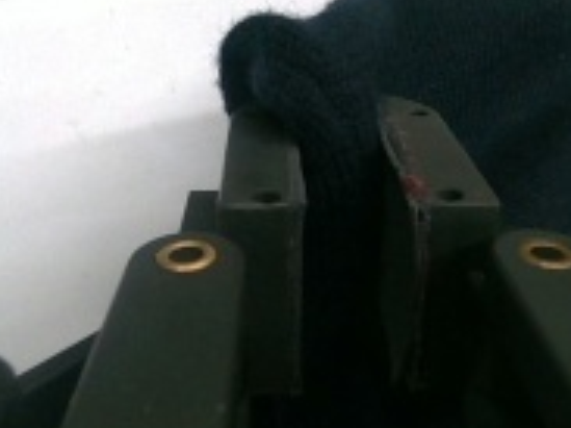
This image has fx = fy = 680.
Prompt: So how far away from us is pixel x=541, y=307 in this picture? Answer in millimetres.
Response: 67mm.

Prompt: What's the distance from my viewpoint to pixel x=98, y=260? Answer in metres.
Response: 0.115m.

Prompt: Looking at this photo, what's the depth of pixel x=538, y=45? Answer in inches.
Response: 6.0in.

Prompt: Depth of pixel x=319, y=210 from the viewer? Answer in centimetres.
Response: 9.6cm.

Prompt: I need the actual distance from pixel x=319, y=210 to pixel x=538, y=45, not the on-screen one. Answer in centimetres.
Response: 8.6cm.

